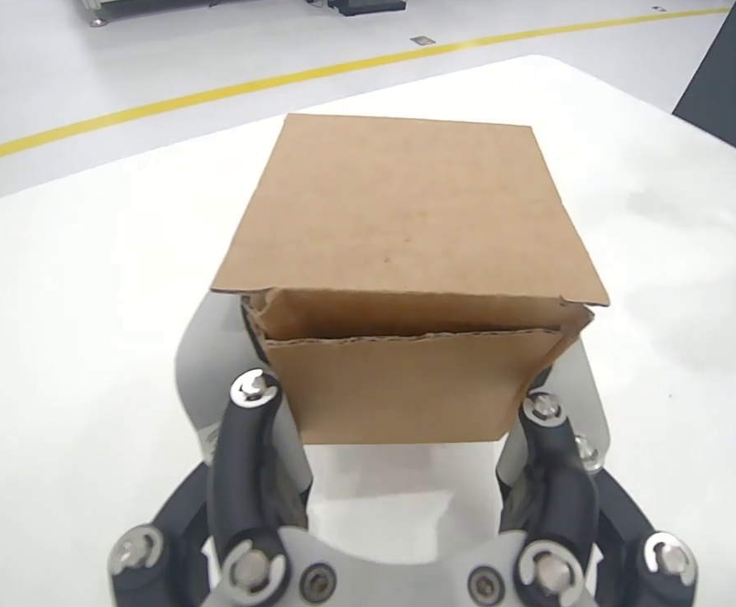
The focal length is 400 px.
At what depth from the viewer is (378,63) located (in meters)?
2.043

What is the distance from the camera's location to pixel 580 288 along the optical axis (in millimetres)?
81

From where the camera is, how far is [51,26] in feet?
7.327

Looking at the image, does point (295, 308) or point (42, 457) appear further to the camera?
point (42, 457)

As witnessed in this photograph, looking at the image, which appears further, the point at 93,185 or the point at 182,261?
the point at 93,185

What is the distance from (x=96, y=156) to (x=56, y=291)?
5.040ft

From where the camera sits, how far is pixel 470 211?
0.325 ft

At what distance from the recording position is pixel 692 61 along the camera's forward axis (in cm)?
251.5

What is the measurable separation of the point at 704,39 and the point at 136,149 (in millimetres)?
4246

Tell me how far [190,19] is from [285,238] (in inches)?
116.59

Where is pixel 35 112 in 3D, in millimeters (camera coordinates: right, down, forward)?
(-1353, -778, 1631)

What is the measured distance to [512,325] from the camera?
0.287 feet

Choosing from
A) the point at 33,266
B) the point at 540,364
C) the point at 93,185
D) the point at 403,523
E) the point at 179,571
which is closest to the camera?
the point at 179,571

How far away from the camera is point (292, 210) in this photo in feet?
0.327

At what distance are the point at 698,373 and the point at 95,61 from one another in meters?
2.604

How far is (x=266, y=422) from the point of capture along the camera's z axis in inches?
3.35

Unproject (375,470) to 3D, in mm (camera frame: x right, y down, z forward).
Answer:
(3, 73, 171)

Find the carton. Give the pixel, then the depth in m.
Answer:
[408,222], 0.096 m
